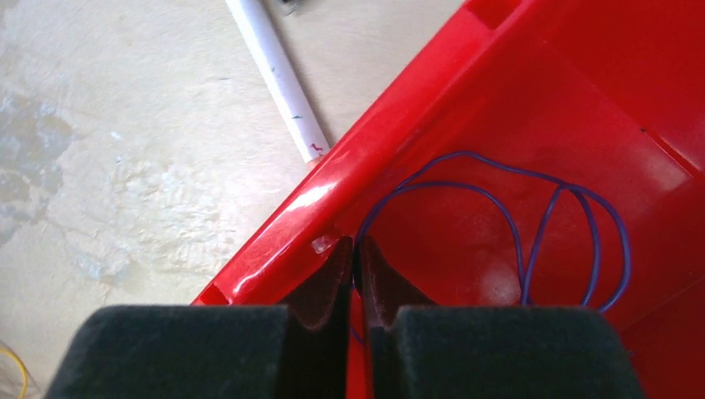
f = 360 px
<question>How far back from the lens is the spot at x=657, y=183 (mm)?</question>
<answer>126 millimetres</answer>
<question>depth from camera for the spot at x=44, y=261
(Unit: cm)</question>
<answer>22.2 centimetres</answer>
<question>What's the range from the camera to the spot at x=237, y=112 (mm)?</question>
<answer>167 millimetres</answer>
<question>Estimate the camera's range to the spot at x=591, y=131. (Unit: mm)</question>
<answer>128 millimetres</answer>
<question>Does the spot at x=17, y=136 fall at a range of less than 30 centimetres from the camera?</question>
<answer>yep</answer>
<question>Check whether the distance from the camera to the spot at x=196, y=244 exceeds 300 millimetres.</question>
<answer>nope</answer>
